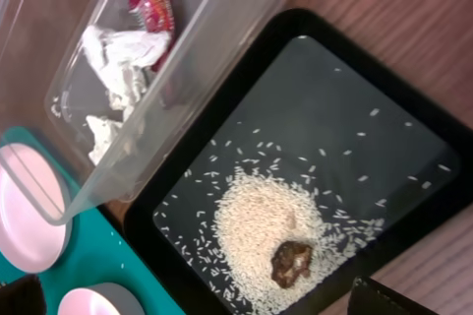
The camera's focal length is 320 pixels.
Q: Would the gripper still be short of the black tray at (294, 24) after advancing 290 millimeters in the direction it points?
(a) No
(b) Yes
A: (a) No
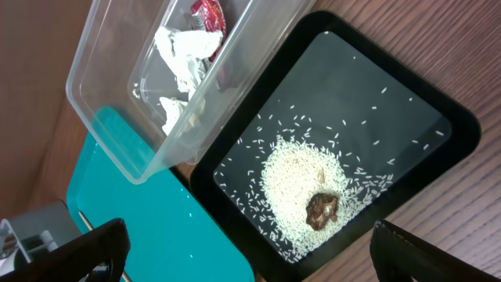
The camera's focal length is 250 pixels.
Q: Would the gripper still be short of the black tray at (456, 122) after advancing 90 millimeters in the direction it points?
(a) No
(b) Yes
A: (b) Yes
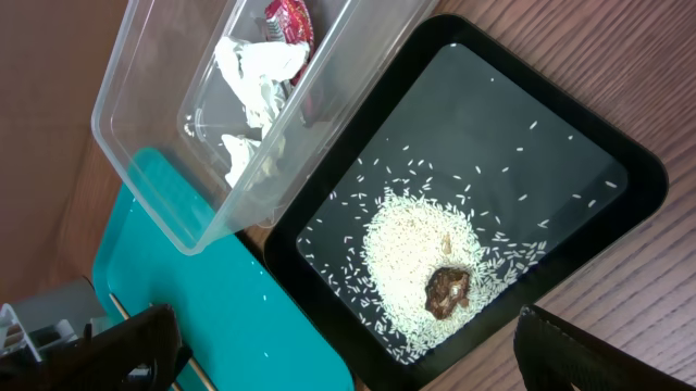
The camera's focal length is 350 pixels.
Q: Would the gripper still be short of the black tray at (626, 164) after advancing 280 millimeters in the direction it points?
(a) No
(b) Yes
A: (a) No
